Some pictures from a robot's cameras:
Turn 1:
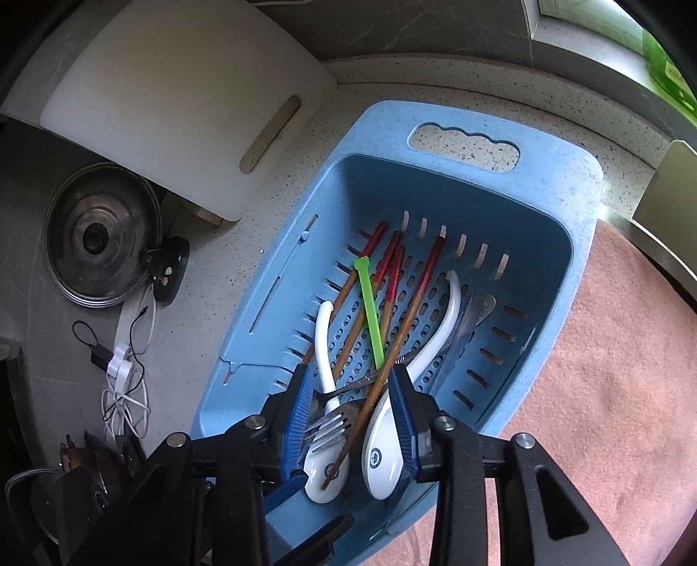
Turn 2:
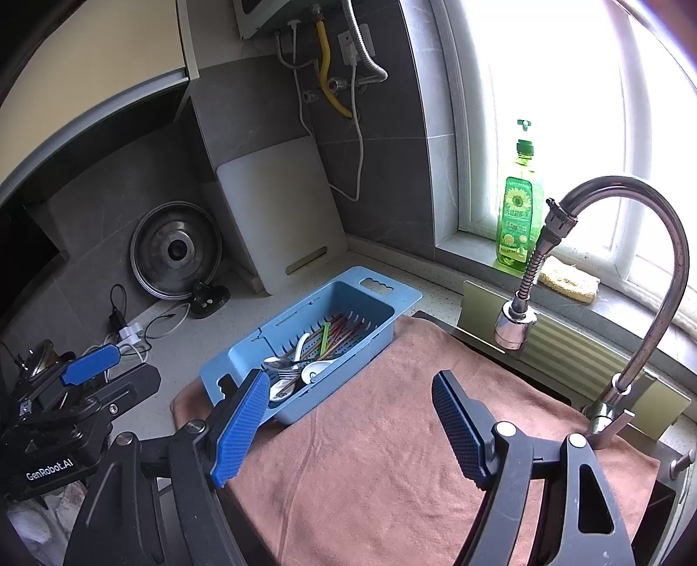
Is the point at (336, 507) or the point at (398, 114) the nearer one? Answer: the point at (336, 507)
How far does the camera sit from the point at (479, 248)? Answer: 0.535m
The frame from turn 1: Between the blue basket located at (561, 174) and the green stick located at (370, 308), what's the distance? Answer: 0.166m
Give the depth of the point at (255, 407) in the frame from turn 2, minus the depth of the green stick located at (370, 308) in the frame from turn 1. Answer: -0.114m
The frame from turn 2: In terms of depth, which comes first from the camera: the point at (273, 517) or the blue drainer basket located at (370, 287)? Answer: the point at (273, 517)
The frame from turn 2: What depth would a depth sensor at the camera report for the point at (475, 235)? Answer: 0.577m
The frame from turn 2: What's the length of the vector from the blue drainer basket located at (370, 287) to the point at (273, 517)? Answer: 0.421m
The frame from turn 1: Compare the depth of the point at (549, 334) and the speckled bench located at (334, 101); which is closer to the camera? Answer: the point at (549, 334)
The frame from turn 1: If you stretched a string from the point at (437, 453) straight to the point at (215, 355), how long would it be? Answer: 0.324m
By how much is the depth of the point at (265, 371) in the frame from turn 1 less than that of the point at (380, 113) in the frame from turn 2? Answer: 0.217m
